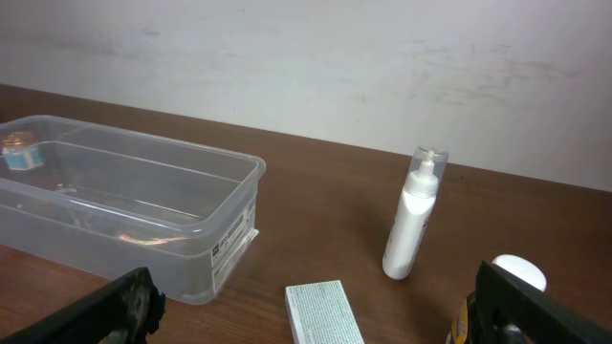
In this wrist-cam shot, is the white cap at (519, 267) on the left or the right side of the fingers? right
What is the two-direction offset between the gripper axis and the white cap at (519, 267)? 13.7 centimetres to the right; 6.6 centimetres down
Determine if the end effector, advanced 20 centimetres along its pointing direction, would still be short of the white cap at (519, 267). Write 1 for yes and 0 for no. 0
